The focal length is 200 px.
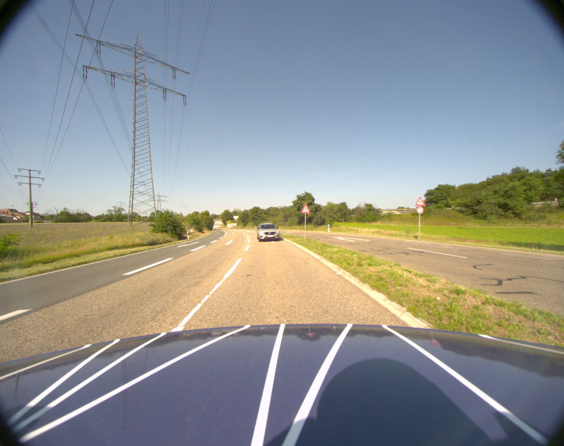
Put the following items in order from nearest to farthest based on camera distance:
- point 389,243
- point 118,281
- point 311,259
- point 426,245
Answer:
point 118,281 → point 311,259 → point 426,245 → point 389,243

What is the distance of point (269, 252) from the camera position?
38.1 ft

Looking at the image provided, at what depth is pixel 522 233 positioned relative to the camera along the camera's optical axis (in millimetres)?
21229

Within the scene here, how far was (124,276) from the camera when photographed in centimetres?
694

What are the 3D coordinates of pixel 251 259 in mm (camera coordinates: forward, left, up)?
(9365, 1493, -1635)

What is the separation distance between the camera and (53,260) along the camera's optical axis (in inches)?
386

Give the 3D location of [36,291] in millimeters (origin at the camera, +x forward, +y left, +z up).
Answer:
(5485, 6843, -1844)

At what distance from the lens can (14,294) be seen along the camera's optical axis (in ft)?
17.6

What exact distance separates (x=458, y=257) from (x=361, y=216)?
198 feet

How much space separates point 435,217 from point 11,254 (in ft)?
214

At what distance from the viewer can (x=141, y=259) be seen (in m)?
10.8

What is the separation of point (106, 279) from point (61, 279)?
192 centimetres

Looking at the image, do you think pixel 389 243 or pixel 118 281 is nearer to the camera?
pixel 118 281

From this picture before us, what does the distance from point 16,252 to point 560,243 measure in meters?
34.6

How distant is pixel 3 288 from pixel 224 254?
24.2 ft

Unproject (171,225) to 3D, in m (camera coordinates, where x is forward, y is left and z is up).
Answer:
(26.27, 14.76, -0.01)

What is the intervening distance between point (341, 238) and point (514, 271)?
13.6 metres

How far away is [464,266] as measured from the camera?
22.3 feet

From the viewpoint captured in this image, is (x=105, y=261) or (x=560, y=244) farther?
(x=560, y=244)

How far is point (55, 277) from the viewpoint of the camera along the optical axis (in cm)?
724

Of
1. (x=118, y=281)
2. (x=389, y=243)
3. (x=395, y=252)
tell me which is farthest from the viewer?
(x=389, y=243)

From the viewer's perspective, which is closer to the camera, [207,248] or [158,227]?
[207,248]

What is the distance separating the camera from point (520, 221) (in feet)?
120
